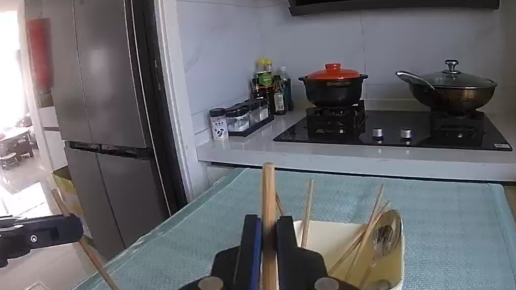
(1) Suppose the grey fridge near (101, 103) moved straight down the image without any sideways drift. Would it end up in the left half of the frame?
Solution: yes
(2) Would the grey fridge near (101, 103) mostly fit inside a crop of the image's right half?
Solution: no
